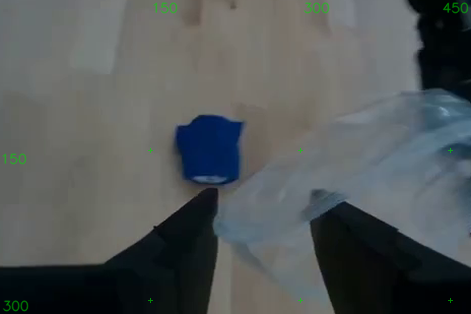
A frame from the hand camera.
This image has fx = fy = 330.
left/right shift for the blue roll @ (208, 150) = left by 33 mm
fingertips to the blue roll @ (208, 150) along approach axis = 183 mm
